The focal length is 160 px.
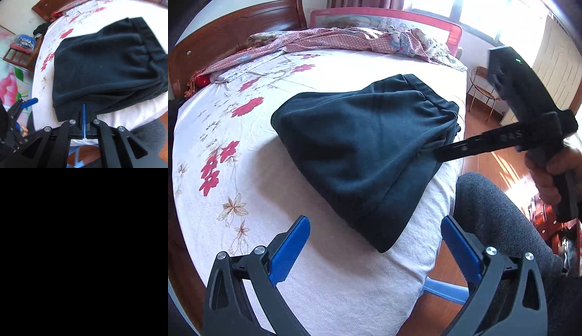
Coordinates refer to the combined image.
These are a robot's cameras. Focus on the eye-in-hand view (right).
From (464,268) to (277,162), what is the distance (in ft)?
0.835

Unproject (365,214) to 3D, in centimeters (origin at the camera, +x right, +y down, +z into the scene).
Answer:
(-0.9, 4.0, 15.2)

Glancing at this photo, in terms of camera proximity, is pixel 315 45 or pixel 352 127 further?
pixel 315 45

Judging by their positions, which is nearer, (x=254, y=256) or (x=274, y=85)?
(x=254, y=256)

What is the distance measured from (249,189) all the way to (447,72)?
964mm

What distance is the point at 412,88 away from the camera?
269 mm

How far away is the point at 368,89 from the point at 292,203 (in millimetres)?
218

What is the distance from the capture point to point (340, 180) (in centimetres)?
16.3

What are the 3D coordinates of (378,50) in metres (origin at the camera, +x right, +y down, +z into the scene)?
(0.021, -0.672, 0.684)

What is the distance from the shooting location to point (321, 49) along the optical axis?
0.685 metres

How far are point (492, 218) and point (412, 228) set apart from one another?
0.145m

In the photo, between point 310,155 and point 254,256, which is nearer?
point 254,256

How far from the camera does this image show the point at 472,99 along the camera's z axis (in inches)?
62.23

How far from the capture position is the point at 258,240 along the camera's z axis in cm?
14.1

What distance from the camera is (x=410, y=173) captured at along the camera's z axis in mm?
183

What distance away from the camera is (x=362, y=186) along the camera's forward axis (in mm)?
157

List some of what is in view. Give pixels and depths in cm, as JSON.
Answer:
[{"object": "folded black pants", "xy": [365, 144], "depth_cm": 18.0}]

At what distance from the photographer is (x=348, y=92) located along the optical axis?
0.748ft
